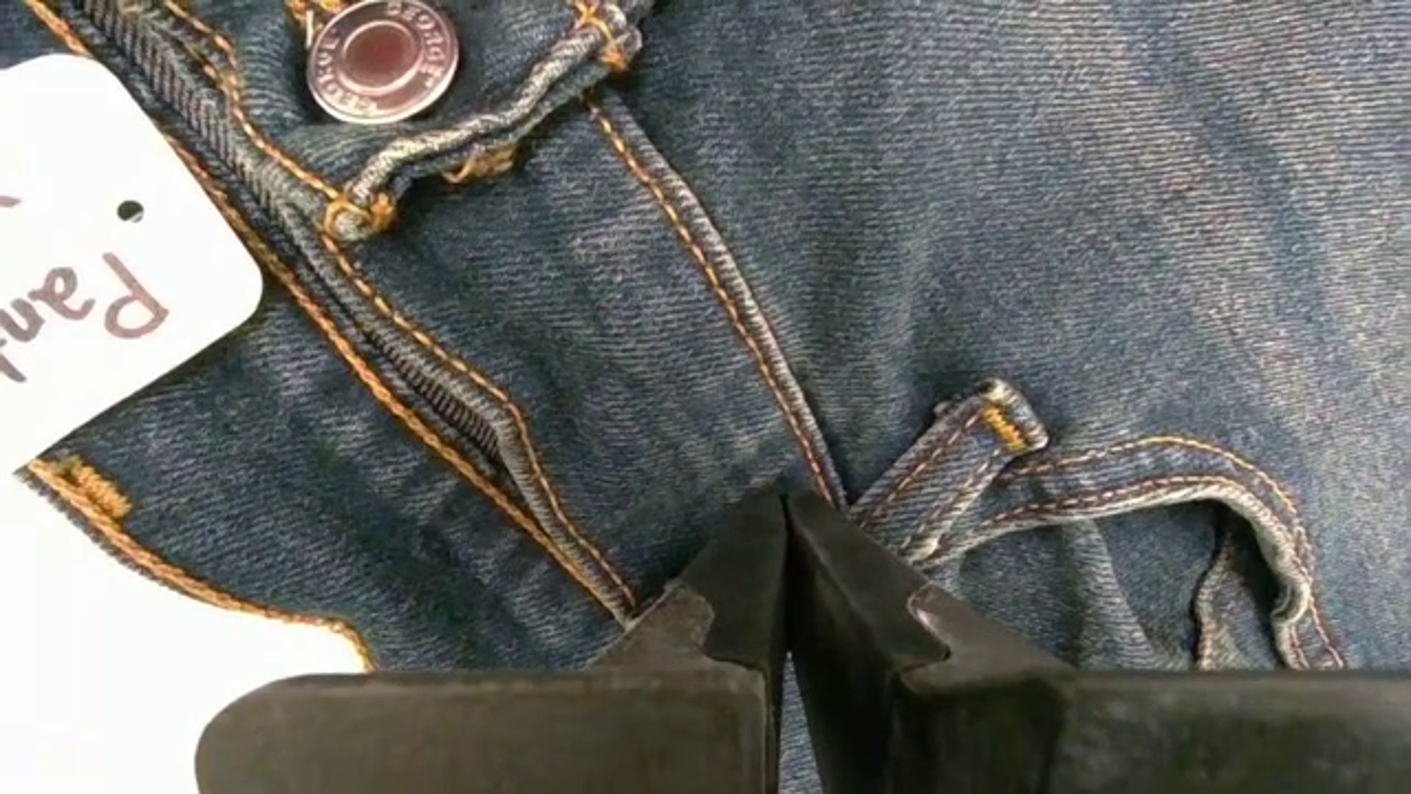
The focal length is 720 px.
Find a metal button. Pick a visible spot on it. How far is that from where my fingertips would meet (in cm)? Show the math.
Where the fingertips would meet: pixel (778, 529), depth ≈ 11.0 cm
Metal button: pixel (384, 54), depth ≈ 9.0 cm
Forward = object depth - fingertip depth = 9.0 - 11.0 = -2.0 cm
Right of the fingertips ≈ -5.2 cm
Down from the fingertips ≈ -6.4 cm
Total distance = √(forward² + right² + down²) = √((-2.0)² + (-5.2)² + (-6.4)²) = 8.5 cm
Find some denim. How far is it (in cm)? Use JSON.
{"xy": [938, 261], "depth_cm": 11.0}
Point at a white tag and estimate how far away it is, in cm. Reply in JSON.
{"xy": [124, 290], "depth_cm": 8.8}
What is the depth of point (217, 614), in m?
0.10
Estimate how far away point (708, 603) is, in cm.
7.0
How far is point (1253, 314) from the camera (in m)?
0.12
